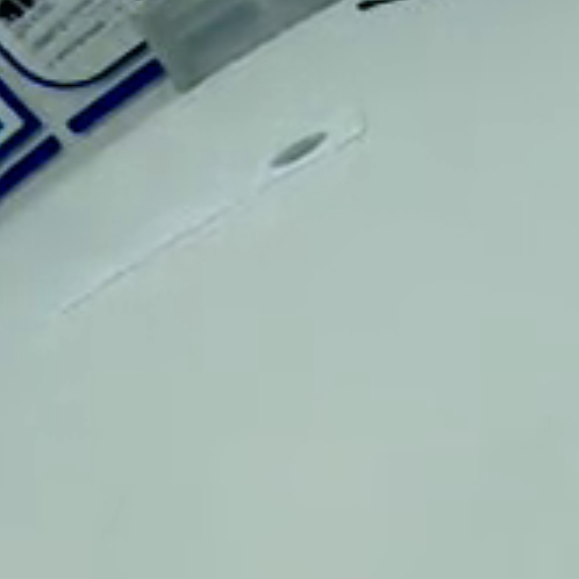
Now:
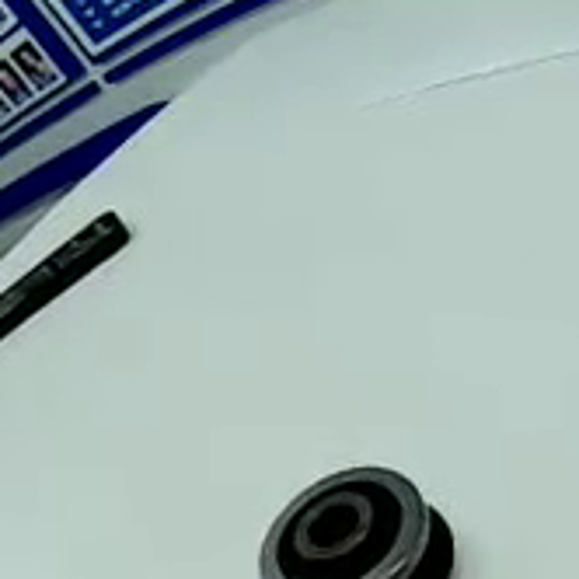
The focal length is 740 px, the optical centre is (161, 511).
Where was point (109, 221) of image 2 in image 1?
out of view
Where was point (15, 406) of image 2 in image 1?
out of view
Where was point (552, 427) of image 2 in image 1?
out of view
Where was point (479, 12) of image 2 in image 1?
[120, 206]
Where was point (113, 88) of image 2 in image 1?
out of view
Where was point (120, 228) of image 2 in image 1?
out of view
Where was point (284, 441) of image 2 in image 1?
out of view
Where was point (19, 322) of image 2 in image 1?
out of view
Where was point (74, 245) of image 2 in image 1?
out of view
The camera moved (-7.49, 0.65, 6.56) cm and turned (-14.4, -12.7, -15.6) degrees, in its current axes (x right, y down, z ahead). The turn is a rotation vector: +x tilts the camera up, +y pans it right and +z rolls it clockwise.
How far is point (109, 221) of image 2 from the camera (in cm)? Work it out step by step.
Same point in image 1: out of view, so can't triangulate
Depth by eye ≈ 52.8 cm
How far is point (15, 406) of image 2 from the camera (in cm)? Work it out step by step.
Same point in image 1: out of view, so can't triangulate
Depth by eye ≈ 41.1 cm
